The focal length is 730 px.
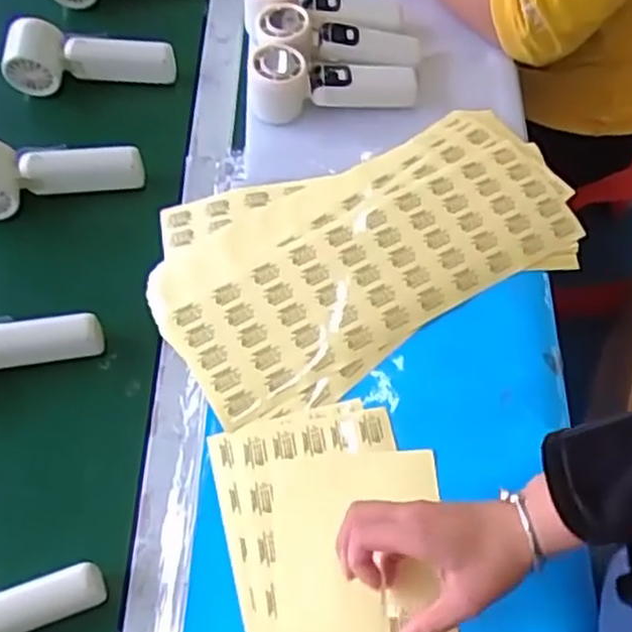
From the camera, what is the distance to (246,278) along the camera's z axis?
0.63m

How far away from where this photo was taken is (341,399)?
588mm

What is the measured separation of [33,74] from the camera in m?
0.77

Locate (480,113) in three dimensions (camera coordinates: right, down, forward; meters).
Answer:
(0.168, -0.207, 0.742)

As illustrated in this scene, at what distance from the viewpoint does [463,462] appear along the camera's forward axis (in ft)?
1.86

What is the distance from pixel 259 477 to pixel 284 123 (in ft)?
1.17

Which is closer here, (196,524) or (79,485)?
(196,524)

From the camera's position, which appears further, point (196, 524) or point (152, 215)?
point (152, 215)

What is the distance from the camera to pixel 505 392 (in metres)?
0.60

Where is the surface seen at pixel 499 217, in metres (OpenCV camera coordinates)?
(0.167, -0.090, 0.659)

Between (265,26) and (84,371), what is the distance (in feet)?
1.25

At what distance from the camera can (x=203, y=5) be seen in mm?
871

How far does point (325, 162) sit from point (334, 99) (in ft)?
0.22

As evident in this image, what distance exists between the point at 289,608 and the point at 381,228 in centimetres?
32.6

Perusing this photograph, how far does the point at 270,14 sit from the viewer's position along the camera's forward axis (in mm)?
744

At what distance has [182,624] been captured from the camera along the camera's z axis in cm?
50.9

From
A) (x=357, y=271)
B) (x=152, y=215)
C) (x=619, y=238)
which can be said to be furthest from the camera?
(x=619, y=238)

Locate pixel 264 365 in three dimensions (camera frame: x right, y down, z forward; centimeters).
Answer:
(-4.1, 4.0, 59.5)

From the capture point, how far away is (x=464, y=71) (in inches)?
30.89

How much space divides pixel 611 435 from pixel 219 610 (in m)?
0.29

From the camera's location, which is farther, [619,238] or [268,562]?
[619,238]

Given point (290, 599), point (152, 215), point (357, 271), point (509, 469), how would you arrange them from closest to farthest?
point (290, 599) < point (509, 469) < point (357, 271) < point (152, 215)

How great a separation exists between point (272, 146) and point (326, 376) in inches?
9.78
